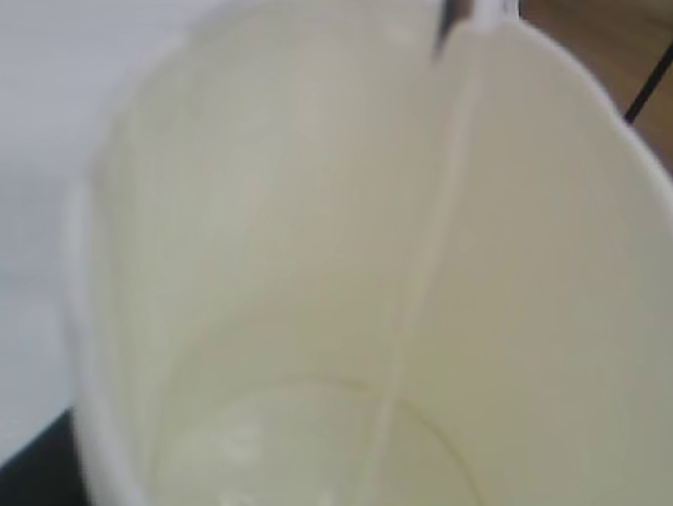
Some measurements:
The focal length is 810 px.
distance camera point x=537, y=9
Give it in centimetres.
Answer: About 181.1 cm from the camera.
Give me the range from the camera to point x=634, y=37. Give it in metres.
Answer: Close to 1.805 m.
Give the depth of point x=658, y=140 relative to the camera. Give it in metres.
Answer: It's about 1.631 m away.
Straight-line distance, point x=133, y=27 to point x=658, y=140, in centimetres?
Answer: I'd say 149.4 cm.
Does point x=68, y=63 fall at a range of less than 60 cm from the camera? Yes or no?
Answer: Yes
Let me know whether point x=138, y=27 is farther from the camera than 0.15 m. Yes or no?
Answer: Yes
